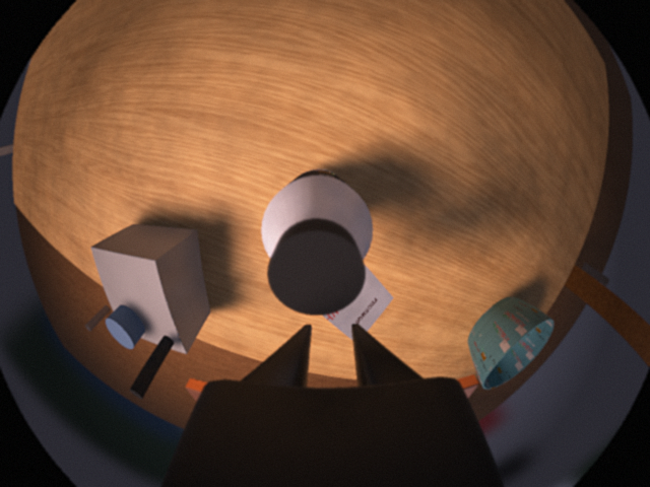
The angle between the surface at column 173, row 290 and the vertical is 0°.
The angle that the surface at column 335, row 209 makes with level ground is 62°.
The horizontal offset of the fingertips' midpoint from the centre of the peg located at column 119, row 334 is 20.6 cm.
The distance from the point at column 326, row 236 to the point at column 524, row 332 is 28.4 cm.
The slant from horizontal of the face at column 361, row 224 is 62°.
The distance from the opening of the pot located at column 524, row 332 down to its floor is 7.7 cm.
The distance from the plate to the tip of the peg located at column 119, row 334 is 2.3 cm.
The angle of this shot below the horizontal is 68°.
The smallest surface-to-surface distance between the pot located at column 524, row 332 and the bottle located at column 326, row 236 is 24.2 cm.
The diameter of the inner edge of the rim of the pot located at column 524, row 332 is 13.7 cm.
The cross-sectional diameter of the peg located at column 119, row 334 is 3.9 cm.
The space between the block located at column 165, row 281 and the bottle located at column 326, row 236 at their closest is 9.6 cm.
